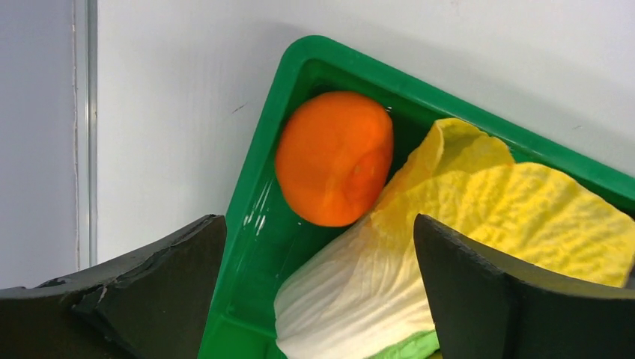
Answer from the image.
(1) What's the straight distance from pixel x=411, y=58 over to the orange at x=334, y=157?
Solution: 0.109m or so.
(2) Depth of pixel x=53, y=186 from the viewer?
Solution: It's 0.277m away.
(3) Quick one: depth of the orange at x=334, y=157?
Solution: 0.182m.
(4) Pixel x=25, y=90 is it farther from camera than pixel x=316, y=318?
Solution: yep
